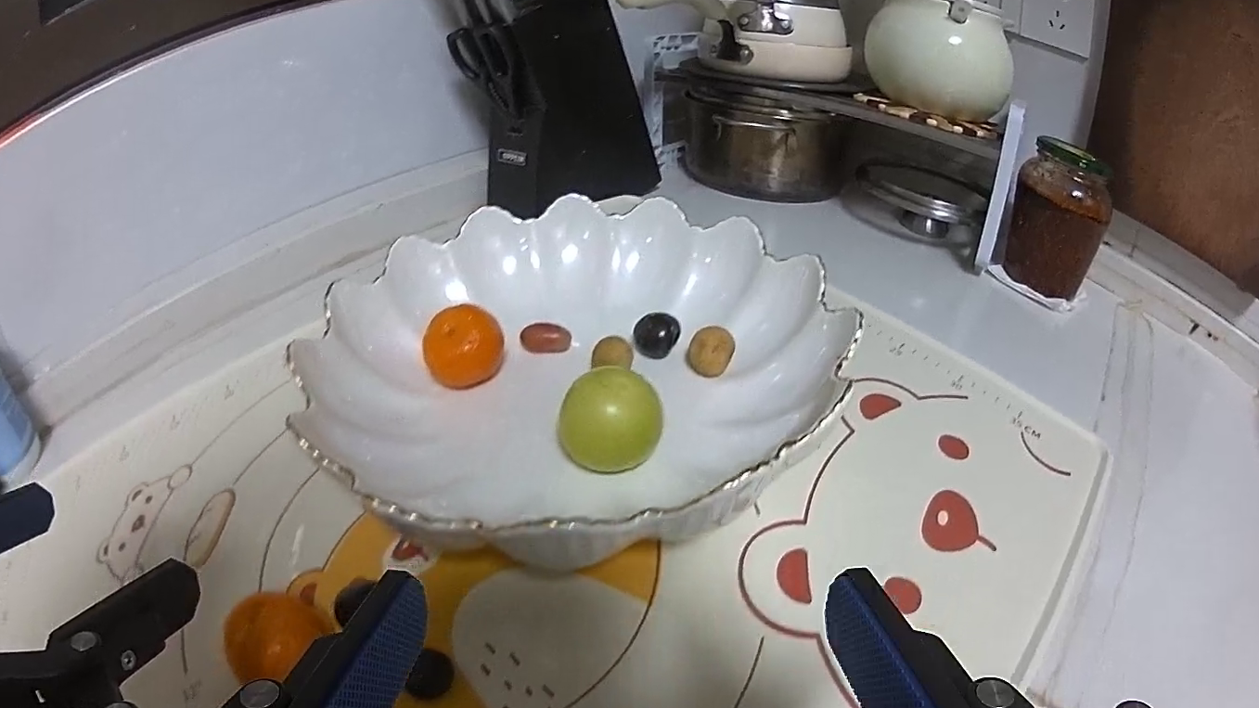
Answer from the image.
Q: Which of the green fruit at <609, 425> or the knife block at <578, 135> has the larger y coordinate if y increases downward in the image?
A: the green fruit
Q: Would a depth camera at this viewpoint give the green fruit at <609, 425> a lesser depth reading than the knife block at <578, 135>?
A: yes
Q: Which wording, closer to or farther from, turns 'the green fruit at <609, 425> is ___ the lens than the knife block at <578, 135>' into an incorrect statement?
A: farther from
